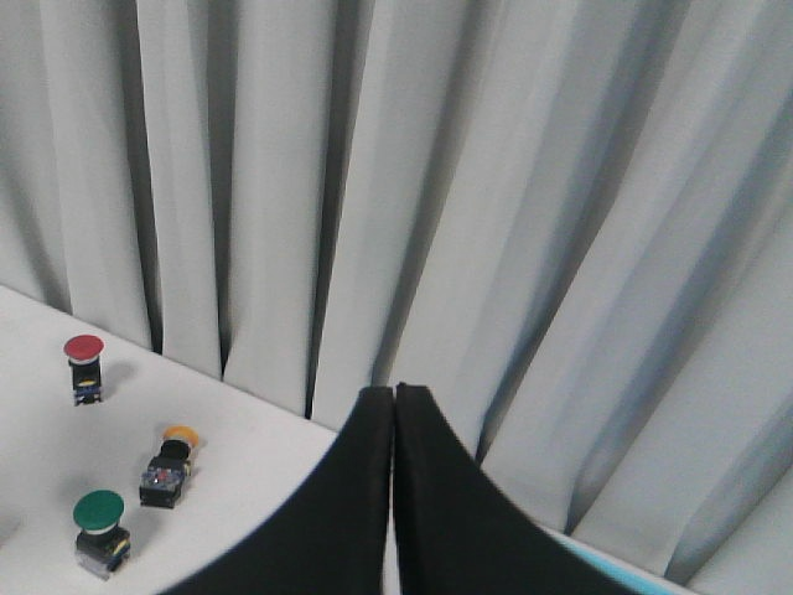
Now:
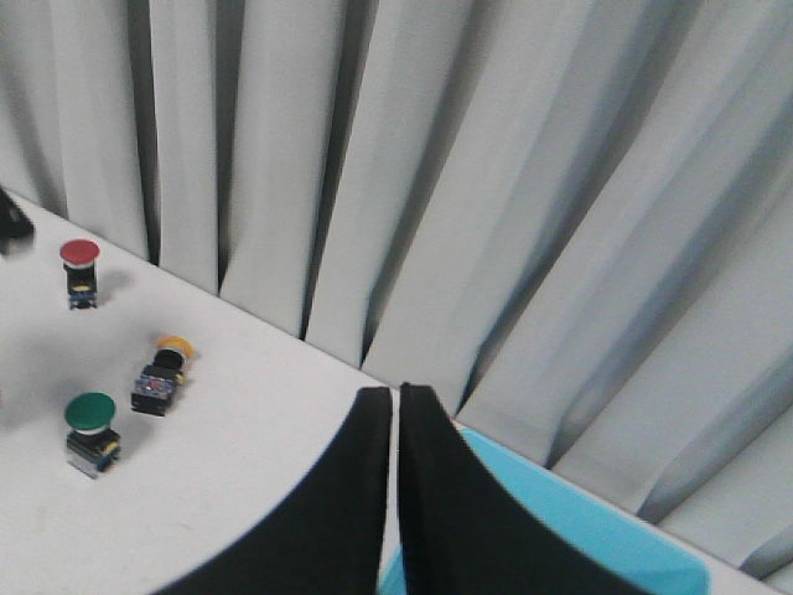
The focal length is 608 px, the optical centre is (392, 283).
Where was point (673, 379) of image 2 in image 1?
[682, 434]
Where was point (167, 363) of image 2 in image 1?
[174, 453]
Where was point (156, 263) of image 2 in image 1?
[160, 352]
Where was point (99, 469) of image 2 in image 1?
[110, 569]
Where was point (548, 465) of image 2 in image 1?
[566, 531]
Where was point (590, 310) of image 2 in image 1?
[591, 369]
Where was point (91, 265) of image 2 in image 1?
[95, 360]
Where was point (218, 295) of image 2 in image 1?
[222, 380]
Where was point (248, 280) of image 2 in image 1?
[251, 362]
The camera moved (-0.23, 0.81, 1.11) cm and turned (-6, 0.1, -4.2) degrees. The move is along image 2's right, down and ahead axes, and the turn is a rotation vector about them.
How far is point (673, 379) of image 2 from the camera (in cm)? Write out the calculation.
Match in image 1: (682, 434)
Lens distortion: small
With the camera's turn undone = (682, 434) rotated by (6, -0.1, 4.2) degrees = (665, 388)
Shift in y = 388 - 379 = 9 px, too small to triangulate
Depth by eye ~ 54.7 cm
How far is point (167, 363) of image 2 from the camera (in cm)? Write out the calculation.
Match in image 1: (174, 453)
Lens distortion: small
With the camera's turn undone = (174, 453) rotated by (6, -0.1, 4.2) degrees = (168, 370)
Shift in y = 370 - 363 = 7 px, too small to triangulate
Depth by eye ~ 63.1 cm
